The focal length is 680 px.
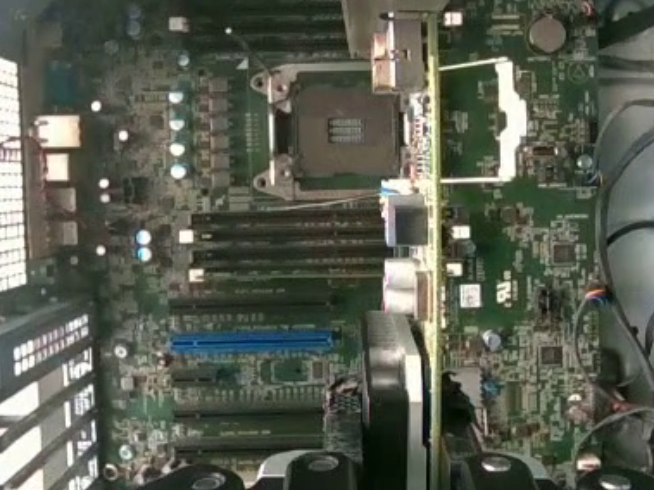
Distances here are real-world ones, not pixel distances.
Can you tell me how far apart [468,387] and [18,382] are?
0.751 feet

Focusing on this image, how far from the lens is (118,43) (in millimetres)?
379

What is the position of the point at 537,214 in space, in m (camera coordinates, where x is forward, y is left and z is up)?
(0.378, -0.119, 0.017)

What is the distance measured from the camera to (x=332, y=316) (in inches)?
15.23

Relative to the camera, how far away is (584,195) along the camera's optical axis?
1.234 feet

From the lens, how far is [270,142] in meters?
0.37

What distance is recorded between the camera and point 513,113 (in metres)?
0.32

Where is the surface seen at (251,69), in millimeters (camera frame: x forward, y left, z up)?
(377, 42, 98)

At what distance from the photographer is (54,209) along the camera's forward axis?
1.224ft

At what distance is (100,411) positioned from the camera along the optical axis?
1.309ft

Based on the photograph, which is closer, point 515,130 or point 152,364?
point 515,130

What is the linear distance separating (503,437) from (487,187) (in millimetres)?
143

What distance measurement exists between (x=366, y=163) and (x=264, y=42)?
0.288ft

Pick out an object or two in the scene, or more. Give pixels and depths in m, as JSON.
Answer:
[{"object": "gpu", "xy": [394, 376], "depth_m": 0.135}]

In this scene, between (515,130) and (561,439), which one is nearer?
(515,130)

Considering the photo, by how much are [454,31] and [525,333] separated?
0.17 m

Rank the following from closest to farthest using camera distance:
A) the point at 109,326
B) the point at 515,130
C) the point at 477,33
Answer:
the point at 515,130 < the point at 477,33 < the point at 109,326

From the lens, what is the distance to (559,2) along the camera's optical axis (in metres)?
0.37
